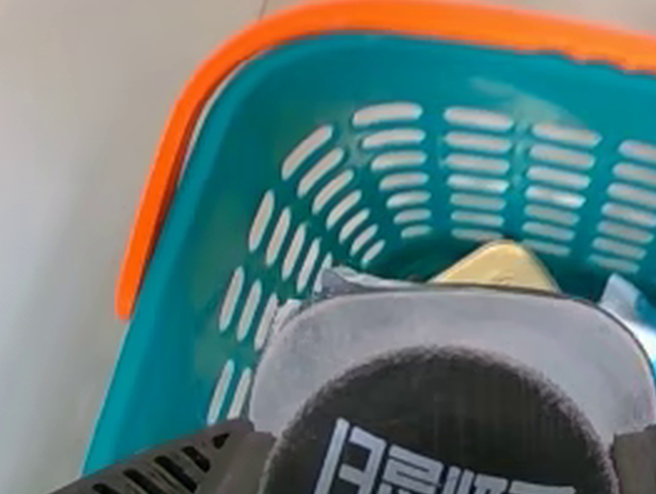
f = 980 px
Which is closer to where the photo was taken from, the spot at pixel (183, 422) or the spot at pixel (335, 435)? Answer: spot at pixel (335, 435)
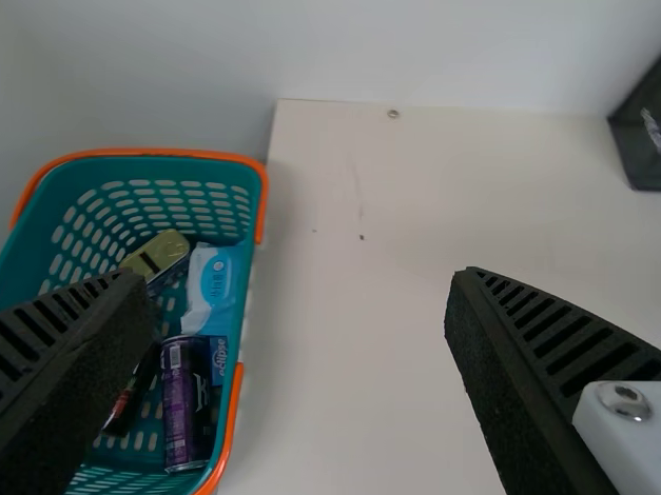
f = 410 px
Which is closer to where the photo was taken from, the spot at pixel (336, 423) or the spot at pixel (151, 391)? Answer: spot at pixel (336, 423)
